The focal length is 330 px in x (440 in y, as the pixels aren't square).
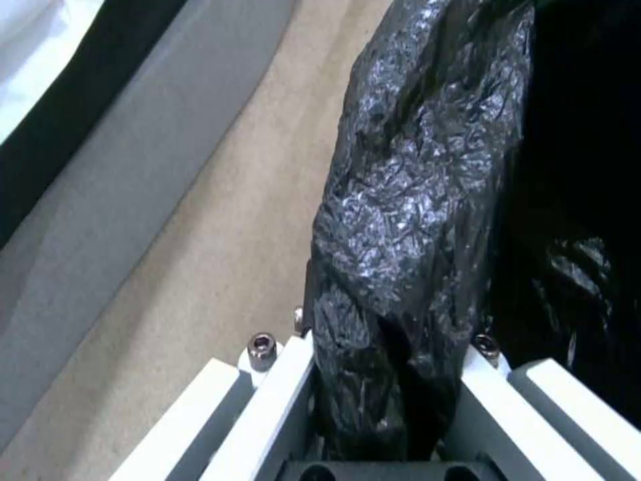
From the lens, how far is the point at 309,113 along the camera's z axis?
2.121 ft

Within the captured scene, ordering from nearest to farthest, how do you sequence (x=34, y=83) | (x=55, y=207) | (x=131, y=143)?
(x=34, y=83), (x=55, y=207), (x=131, y=143)

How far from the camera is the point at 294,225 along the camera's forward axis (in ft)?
1.792

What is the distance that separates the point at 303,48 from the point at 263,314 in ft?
1.569

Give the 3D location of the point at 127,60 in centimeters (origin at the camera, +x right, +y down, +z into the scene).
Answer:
(-26.7, -18.8, 44.0)

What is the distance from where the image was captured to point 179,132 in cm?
55.3

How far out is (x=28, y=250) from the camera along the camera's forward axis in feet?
1.329

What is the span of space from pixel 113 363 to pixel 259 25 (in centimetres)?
53.8

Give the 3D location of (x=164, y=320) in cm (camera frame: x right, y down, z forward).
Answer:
(-24.9, 8.9, 51.1)

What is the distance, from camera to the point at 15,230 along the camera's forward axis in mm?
363

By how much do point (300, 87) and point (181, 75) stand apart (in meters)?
0.244

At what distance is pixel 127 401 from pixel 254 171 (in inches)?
13.48

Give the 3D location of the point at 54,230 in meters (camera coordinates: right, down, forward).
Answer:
(-0.352, -0.014, 0.424)

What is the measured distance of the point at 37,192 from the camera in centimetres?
37.5

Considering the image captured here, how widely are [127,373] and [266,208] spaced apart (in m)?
0.285

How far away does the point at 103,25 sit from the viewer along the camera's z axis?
0.392 m

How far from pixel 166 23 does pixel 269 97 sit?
232 millimetres

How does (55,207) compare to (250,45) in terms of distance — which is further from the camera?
(250,45)

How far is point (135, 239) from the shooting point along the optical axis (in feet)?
1.768

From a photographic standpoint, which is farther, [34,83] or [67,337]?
[67,337]

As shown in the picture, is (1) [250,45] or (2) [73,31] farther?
(1) [250,45]

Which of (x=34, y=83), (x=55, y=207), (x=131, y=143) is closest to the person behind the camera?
(x=34, y=83)

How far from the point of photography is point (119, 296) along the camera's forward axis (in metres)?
0.539
